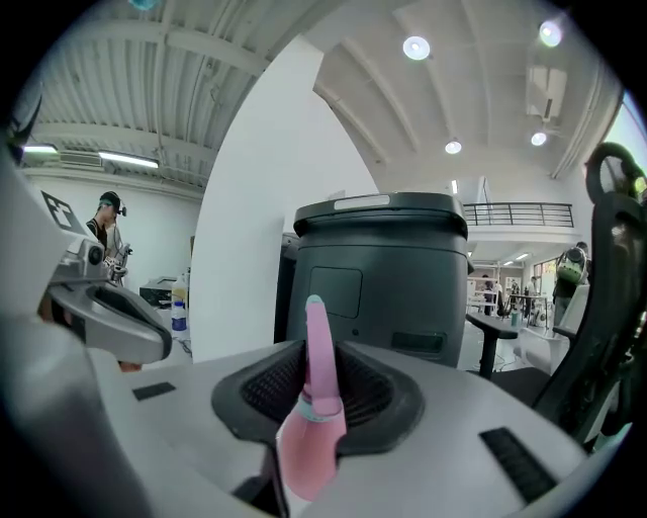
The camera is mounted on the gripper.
- The spot at (203,249) — depth? Tell me briefly.
- Looks like 297 mm.
- closer one? the spot at (384,366) / the spot at (408,178)
Tell me briefly.
- Should be the spot at (384,366).
- Work out how far the spot at (437,138) is from the spot at (408,178). Tell me briefly.
- Close to 1733 mm.
- How far would I have to move to get from the spot at (384,366) to the spot at (398,223) in a straight line? Tell me briefly.
- Roughly 334 mm in a straight line.
